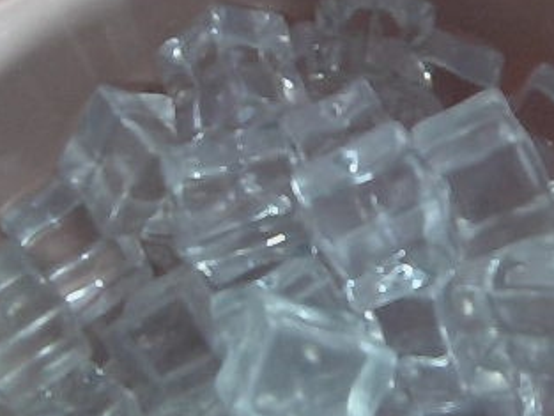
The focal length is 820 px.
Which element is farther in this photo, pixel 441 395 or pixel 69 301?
pixel 69 301

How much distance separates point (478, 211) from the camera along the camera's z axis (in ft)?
0.49

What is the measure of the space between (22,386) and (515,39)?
0.12 metres

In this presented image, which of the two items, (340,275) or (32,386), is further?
(32,386)

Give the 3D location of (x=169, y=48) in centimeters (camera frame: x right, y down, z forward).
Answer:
(-2.1, -3.1, 16.3)

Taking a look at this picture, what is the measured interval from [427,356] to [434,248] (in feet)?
0.07

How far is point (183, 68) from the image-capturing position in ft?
0.54

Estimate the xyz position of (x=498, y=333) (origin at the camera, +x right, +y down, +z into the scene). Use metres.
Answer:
(0.041, 0.023, 0.150)

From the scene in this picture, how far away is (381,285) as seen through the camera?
147 mm

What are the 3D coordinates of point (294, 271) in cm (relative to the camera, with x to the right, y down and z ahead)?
(0.3, 1.2, 15.6)

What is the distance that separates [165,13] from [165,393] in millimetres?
77

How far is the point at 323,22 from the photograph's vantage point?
15.9 cm

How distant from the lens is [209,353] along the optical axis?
0.17m

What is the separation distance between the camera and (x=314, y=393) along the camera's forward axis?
13.0cm

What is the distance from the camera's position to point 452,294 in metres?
0.15

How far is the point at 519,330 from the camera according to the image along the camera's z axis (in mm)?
149

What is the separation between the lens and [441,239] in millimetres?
148

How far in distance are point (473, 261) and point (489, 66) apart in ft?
0.15

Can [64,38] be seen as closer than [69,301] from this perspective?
Yes

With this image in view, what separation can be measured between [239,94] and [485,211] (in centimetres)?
5.3
